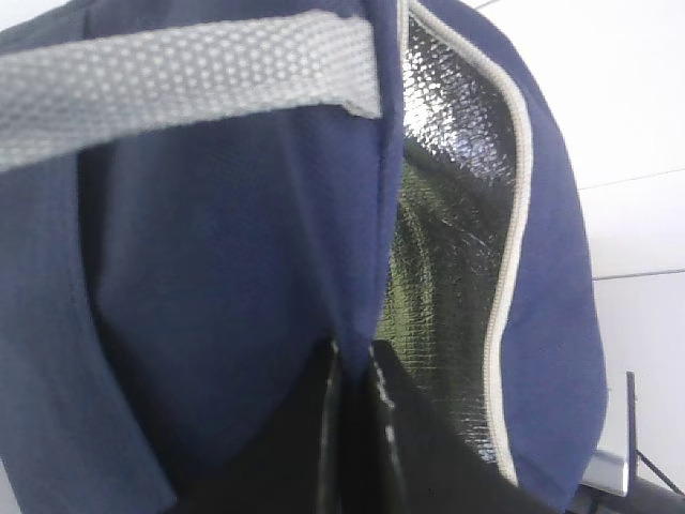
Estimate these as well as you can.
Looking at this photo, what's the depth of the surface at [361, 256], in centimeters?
9.0

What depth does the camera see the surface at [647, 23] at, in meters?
0.633

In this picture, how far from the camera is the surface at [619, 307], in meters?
1.013

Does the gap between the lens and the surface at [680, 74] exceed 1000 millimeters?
no

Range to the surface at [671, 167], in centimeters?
81.0

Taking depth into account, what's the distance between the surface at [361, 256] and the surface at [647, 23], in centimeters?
70.2

